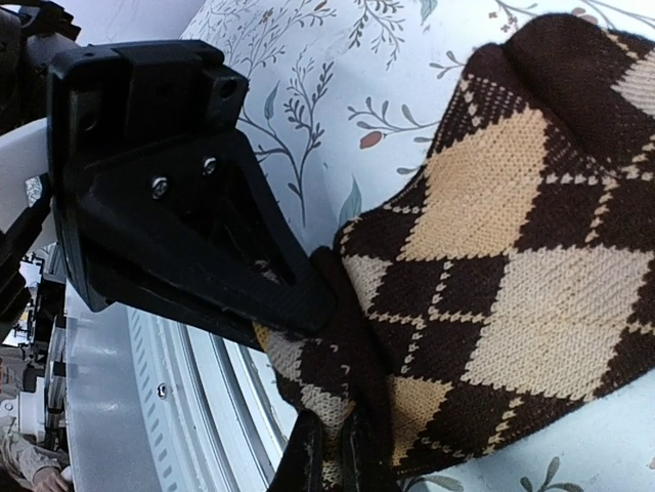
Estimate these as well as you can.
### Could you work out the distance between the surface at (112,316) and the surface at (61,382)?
I get 15.4 inches.

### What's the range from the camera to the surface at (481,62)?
3.3 inches, roughly.

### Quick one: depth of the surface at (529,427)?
It's roughly 2.6 inches from the lens.

